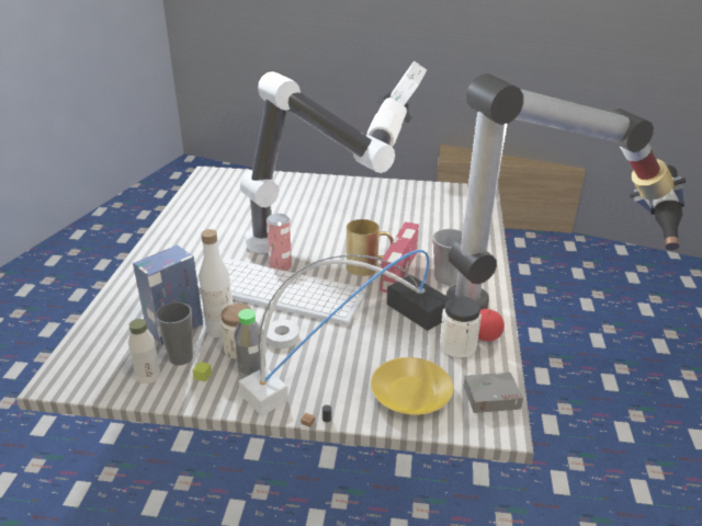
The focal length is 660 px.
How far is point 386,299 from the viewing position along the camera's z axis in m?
1.438

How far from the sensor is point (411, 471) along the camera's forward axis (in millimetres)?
2237

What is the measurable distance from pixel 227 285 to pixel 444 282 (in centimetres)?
50.6

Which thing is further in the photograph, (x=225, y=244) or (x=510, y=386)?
(x=225, y=244)

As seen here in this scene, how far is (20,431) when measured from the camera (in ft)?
7.782

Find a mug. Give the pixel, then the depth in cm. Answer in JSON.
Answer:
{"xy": [363, 244], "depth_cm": 149.3}

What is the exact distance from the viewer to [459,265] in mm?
1360

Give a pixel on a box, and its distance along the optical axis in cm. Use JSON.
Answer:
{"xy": [398, 249], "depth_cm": 148.0}

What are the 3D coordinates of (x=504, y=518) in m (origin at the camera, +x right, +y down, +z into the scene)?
(0.486, 0.814, 2.086)

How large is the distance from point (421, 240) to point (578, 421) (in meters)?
1.199

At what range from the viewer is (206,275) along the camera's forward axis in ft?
4.164

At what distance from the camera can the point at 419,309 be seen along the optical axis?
136.2 centimetres

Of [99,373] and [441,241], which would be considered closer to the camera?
[99,373]

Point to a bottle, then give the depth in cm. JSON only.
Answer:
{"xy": [143, 352], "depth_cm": 119.1}

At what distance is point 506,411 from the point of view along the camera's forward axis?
118.0cm

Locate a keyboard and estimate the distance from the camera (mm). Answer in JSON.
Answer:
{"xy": [298, 294], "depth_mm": 1448}

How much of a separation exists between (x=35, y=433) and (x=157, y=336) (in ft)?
4.468

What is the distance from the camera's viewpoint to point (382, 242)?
1669mm

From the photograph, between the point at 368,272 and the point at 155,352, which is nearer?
the point at 155,352

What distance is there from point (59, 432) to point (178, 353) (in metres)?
1.399

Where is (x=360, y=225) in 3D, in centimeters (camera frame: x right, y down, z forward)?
(2.2, -8.9, 154.9)
